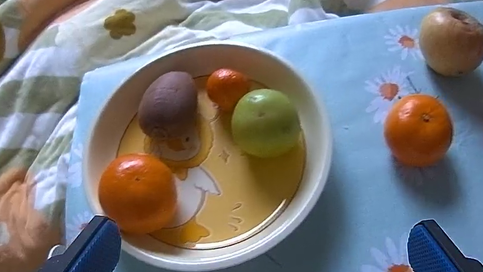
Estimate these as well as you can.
Camera-to-wrinkled brown apple at 454,41 range (millimeters)? Just the number. -> 271
22mm of clearance, enough for the round green apple at 266,127? (Y/N) -> N
What's the depth of the round green apple at 266,127 in this frame (millimeters)? Just the number. -> 240
How far does the large glossy orange at 417,129 lie from the point of view of this shot (millimeters)? Just the number. -> 238
